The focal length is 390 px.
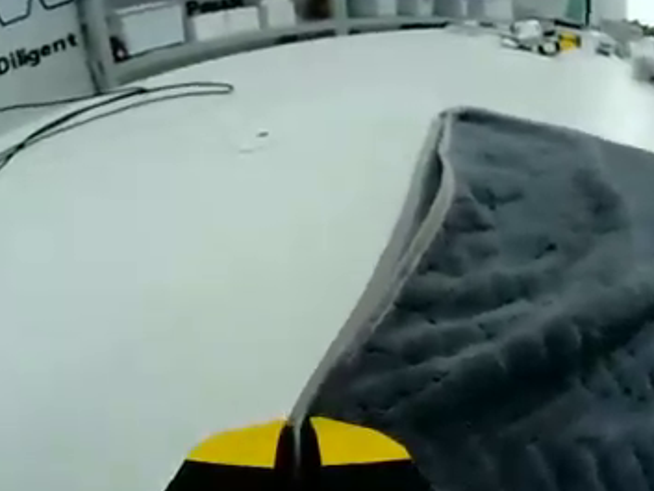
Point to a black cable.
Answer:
(63,121)

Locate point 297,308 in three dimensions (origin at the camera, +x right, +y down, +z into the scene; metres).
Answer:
(-0.013, 0.029, 0.178)

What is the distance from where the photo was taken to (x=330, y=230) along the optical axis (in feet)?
0.745

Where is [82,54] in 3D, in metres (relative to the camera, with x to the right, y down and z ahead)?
(-1.622, -1.309, 2.048)

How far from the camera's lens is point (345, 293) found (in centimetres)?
18.3

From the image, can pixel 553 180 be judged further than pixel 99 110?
No

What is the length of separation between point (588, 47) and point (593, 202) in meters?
1.366

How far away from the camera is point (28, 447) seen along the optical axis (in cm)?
11.0

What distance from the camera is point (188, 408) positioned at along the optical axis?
13.3 centimetres

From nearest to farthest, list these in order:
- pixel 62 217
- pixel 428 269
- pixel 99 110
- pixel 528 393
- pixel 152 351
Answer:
1. pixel 528 393
2. pixel 152 351
3. pixel 428 269
4. pixel 62 217
5. pixel 99 110

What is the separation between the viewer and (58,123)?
1.806 ft

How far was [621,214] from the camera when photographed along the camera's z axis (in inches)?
7.65

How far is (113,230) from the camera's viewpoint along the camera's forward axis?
0.242 m

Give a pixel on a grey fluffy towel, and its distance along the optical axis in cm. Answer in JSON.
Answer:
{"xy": [586, 325], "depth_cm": 13.6}

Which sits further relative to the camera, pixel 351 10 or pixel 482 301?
pixel 351 10

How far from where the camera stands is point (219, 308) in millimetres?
179

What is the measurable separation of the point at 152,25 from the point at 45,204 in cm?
227.2

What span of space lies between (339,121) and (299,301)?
261mm

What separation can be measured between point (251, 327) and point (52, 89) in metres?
2.783

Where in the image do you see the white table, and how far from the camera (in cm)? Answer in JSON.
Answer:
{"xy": [102, 306], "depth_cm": 18.0}
